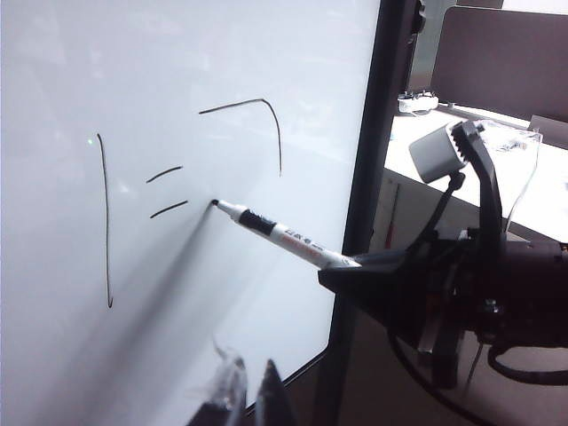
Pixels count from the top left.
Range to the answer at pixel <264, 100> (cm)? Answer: About 32.1 cm.
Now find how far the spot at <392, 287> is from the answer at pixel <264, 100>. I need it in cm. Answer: About 17.6 cm.
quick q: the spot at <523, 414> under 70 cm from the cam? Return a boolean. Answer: False
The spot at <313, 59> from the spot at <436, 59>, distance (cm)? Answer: About 136.7 cm.
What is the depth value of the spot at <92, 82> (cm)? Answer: About 22.9 cm.
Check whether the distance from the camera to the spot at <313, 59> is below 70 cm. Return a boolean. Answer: True
